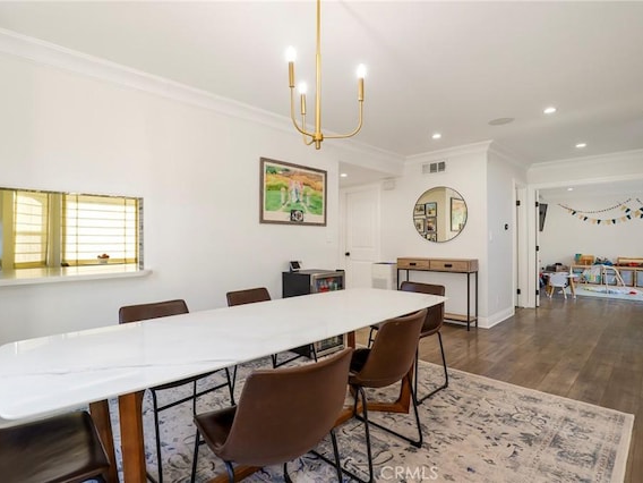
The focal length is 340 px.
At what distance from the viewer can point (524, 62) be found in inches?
101

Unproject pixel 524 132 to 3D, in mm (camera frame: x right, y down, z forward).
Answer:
(2418, -1305, 4203)

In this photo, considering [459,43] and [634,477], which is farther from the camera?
[459,43]

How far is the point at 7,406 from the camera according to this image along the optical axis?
84cm

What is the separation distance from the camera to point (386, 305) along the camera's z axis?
7.29ft

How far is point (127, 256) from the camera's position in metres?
2.70

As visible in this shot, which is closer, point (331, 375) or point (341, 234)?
point (331, 375)

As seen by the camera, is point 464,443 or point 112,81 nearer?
point 464,443

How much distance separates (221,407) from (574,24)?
3349mm

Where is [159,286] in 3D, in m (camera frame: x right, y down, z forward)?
(-1.35, 0.37, 2.78)

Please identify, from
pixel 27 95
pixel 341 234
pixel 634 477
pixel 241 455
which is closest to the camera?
pixel 241 455

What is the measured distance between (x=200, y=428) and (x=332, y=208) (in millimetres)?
3291

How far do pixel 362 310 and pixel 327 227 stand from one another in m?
2.28

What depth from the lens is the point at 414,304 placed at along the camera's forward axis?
227 cm

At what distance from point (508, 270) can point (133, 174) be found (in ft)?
17.6

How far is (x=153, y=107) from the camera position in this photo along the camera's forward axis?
275 cm

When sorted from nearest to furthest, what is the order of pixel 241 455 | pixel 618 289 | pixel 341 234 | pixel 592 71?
pixel 241 455 → pixel 592 71 → pixel 341 234 → pixel 618 289

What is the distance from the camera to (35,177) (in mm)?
2207

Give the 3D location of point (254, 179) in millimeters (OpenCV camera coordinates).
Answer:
(-694, -630, 3469)

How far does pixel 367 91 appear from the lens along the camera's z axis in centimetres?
301

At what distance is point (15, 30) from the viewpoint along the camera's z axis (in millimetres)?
2038

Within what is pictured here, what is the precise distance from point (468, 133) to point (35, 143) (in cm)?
425

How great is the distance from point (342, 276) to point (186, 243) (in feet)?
5.70
